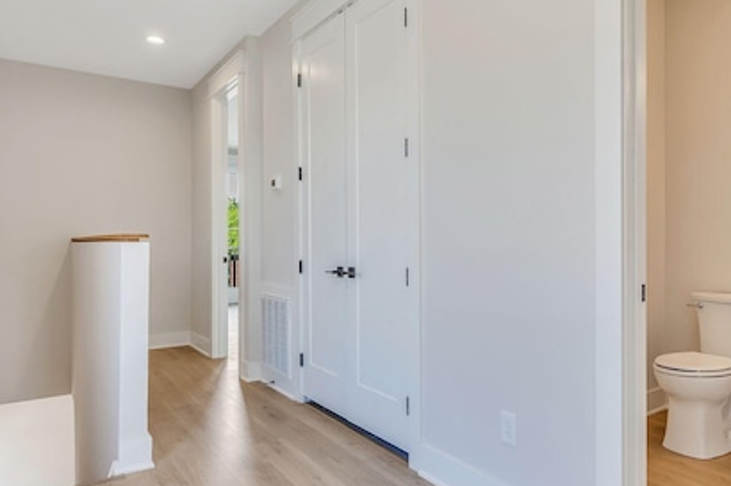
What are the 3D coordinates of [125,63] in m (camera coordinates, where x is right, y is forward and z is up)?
(-2.12, 4.81, 1.61)

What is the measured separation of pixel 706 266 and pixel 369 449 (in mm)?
2229

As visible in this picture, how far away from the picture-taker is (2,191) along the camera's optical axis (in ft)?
15.8

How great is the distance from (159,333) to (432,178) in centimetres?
409

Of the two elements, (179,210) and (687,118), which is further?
(179,210)

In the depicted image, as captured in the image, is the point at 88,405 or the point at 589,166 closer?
the point at 589,166

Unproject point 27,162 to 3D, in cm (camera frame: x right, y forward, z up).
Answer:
(-301, 490, 72)

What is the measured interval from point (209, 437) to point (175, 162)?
11.2ft

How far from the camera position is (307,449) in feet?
8.64

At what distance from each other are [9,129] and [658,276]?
213 inches

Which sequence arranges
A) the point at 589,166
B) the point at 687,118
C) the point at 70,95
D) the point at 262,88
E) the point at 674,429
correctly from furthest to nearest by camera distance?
the point at 70,95
the point at 262,88
the point at 687,118
the point at 674,429
the point at 589,166

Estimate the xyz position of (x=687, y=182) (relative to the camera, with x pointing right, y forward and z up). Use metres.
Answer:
(1.99, 2.97, 0.37)

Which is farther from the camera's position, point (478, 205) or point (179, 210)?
point (179, 210)

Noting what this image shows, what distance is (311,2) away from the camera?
325 centimetres

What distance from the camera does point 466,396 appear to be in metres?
2.07

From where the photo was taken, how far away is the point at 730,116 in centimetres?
276

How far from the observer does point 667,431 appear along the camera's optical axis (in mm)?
2501

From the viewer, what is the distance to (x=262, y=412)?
128 inches

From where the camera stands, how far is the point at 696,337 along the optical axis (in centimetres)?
292

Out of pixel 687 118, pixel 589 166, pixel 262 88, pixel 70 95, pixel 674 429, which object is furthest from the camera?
pixel 70 95

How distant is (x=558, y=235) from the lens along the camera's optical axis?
1.67m

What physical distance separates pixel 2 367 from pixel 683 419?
5.32 meters

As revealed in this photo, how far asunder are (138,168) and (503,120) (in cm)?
444
